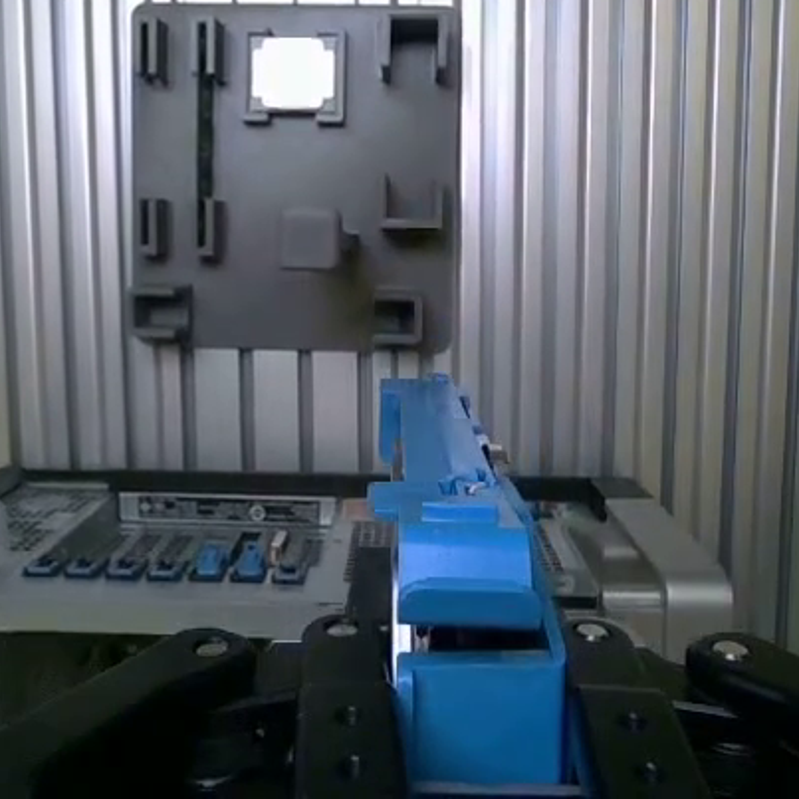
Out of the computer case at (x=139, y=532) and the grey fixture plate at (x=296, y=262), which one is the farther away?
The computer case

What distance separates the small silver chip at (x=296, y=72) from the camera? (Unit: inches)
18.9 in

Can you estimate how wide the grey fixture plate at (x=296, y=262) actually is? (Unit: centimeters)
20.6 cm

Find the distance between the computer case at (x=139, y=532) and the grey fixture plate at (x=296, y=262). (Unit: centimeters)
20.8 cm

